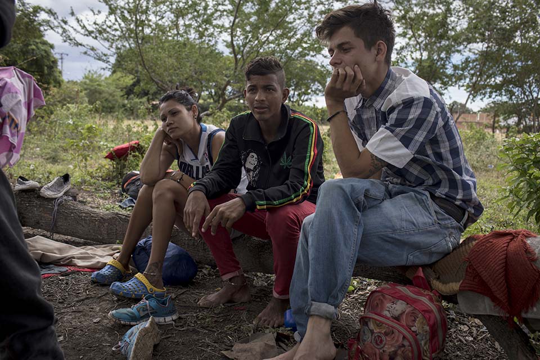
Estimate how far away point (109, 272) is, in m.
3.264
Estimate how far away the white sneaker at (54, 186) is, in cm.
417.6
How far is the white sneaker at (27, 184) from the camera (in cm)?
409.0
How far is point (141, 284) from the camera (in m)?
2.830
